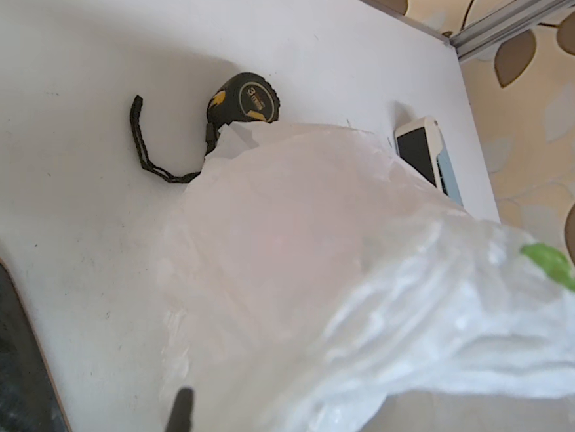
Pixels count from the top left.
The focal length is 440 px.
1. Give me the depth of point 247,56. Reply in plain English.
Somewhere near 438 millimetres.
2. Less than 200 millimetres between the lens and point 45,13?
No
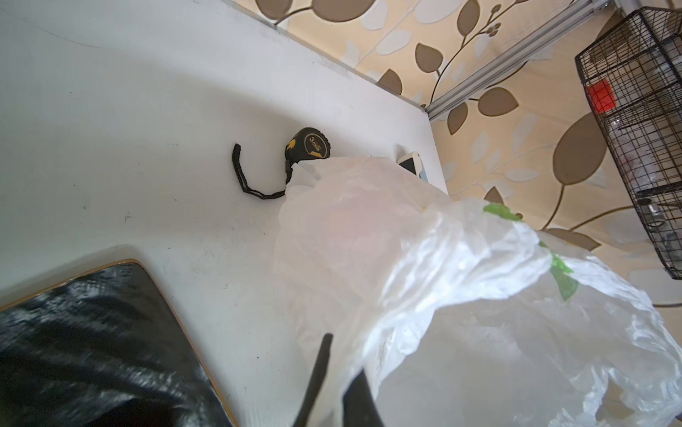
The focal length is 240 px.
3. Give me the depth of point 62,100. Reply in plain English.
Somewhere near 213 millimetres.
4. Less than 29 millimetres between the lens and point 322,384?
No
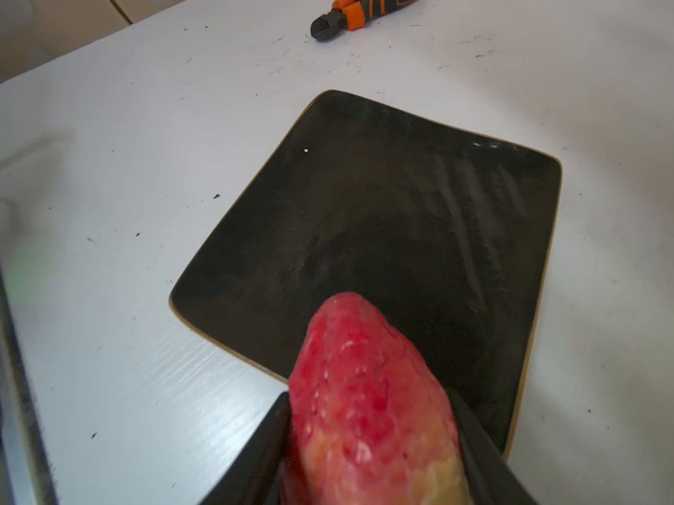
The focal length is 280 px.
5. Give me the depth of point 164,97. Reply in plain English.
Somewhere near 298 millimetres.
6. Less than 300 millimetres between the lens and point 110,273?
Yes
